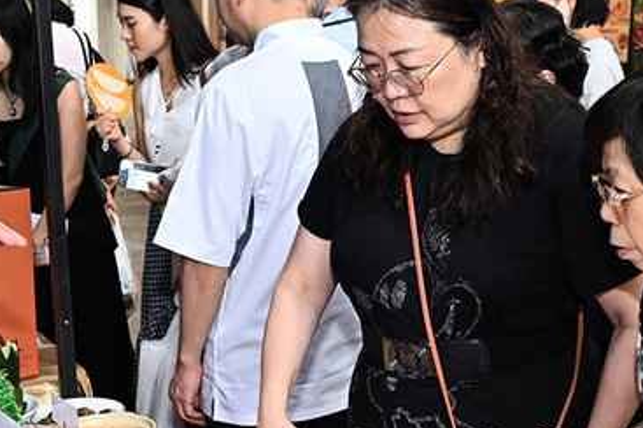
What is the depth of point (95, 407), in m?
2.115
